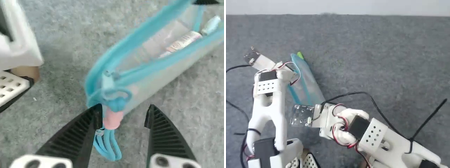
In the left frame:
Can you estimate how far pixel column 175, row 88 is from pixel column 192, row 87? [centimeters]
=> About 3.3 centimeters.
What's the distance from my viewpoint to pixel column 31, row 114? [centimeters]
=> 19.7 centimeters or so.
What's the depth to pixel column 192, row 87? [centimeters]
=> 26.1 centimeters, roughly.
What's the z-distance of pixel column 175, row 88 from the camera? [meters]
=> About 0.252 meters.
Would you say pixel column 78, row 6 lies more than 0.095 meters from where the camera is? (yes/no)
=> Yes
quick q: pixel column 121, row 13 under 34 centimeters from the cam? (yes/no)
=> Yes
